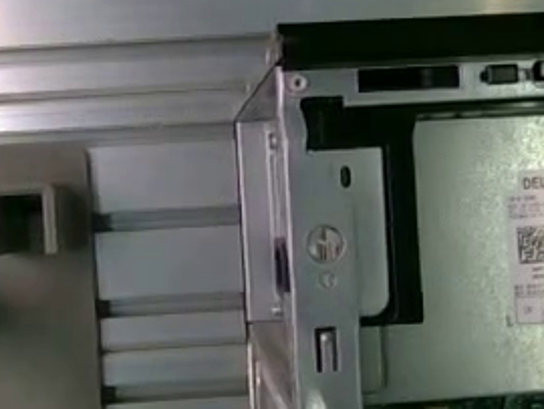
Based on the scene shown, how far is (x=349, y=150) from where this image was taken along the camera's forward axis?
0.21 metres

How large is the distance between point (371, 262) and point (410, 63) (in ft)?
0.17

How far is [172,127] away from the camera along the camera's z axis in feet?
1.22

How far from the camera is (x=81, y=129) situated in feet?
1.21

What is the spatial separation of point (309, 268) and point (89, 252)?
18.3cm

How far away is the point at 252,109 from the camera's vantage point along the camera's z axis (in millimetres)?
324

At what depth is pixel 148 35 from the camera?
0.37m

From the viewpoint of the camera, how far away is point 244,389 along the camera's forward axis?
0.38 metres

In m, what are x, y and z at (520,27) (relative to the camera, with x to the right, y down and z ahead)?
(0.064, -0.046, 0.213)

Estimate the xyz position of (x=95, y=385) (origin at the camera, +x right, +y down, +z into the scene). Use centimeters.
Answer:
(-8.1, 8.3, 36.3)

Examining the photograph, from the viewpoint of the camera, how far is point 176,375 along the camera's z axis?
37.3cm

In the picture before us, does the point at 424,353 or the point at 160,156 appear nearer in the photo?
the point at 424,353

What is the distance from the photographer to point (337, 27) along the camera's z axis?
206 millimetres

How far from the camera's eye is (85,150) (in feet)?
1.20

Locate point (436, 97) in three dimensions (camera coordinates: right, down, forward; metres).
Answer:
(0.042, -0.028, 0.212)

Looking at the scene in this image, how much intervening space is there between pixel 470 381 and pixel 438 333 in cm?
1.6

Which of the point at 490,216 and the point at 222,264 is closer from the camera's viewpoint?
the point at 490,216

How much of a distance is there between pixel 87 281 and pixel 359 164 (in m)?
0.19

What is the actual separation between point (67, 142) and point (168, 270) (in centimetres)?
7.6

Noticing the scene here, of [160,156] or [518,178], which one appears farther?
[160,156]

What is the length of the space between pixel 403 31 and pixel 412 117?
2.2cm
